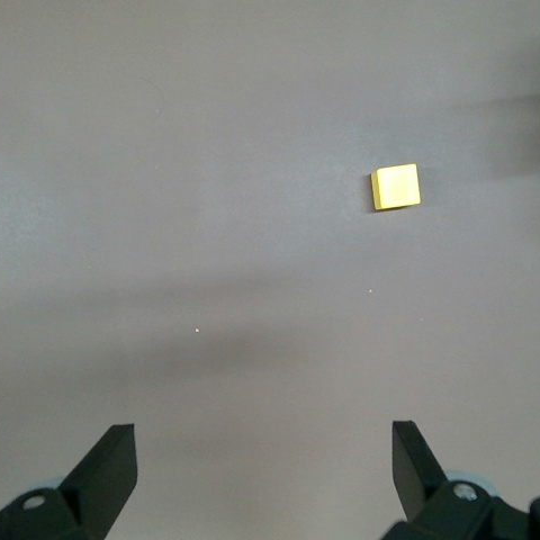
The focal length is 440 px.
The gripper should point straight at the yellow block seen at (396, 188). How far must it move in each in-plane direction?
142 millimeters right / 118 millimeters up
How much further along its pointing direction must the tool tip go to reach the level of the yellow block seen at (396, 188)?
389 millimeters
